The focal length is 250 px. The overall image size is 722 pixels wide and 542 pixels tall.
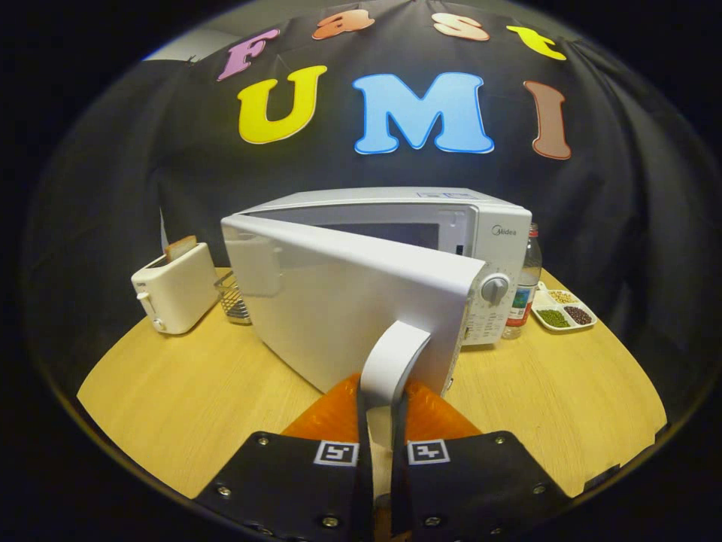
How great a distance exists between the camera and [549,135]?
1.341 feet

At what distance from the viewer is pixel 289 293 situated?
8.13 inches

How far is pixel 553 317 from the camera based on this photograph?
35.8 cm

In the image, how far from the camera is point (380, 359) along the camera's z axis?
114 mm

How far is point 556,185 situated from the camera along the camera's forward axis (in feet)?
1.55

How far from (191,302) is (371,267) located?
511 mm

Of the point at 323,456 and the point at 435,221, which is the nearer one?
the point at 323,456

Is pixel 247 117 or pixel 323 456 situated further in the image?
pixel 247 117

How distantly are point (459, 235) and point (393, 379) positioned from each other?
20.5cm

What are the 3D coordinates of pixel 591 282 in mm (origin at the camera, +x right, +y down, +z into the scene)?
(715, 31, 516)

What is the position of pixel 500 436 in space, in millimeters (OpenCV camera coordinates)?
(49, 69, 59)

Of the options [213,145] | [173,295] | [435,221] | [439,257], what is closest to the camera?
[439,257]

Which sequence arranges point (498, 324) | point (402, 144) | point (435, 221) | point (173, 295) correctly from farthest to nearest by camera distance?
point (402, 144)
point (173, 295)
point (498, 324)
point (435, 221)

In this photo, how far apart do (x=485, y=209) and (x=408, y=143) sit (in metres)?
0.42

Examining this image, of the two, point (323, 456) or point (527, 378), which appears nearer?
point (323, 456)

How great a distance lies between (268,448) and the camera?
0.199 ft

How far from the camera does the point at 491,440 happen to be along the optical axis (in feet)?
0.19

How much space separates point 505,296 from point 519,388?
0.491ft

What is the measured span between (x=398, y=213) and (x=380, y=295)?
152 mm

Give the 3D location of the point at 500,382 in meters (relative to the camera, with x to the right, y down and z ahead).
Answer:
(0.186, 0.172, 0.262)

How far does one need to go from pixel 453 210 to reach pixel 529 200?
461 mm

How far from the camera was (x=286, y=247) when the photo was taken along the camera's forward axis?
0.18m

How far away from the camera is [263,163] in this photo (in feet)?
2.05
